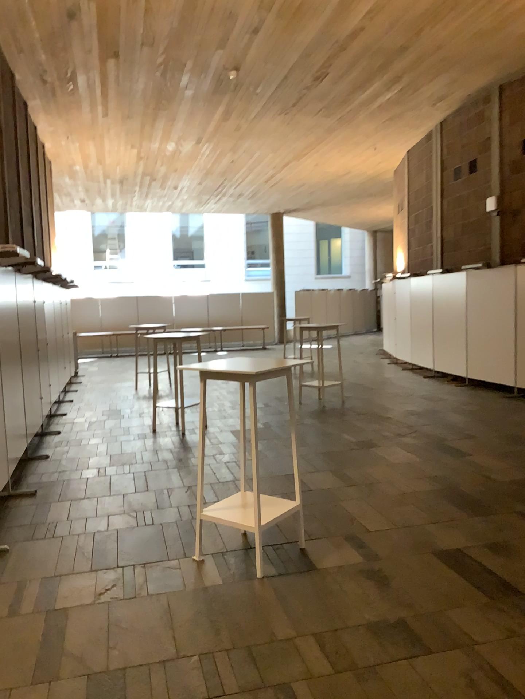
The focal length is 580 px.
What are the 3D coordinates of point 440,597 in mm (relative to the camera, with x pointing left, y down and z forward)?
(-905, 1298, 2947)

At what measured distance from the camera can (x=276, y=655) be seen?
2541 mm

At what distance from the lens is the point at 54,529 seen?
4.00 m

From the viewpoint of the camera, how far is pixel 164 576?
329cm

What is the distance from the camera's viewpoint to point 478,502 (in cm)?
421

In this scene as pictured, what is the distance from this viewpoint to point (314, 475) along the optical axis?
4.98m

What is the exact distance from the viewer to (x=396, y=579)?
10.4 ft

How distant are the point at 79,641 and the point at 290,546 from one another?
54.2 inches

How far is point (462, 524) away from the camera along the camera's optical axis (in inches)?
152

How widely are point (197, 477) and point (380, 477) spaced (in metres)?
1.93

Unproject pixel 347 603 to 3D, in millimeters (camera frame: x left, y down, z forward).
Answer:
(-433, 1321, 2936)

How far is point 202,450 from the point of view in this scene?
11.7 feet

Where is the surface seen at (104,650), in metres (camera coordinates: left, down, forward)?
(0.71, 1.39, 2.62)

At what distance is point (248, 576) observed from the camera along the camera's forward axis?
3240 mm
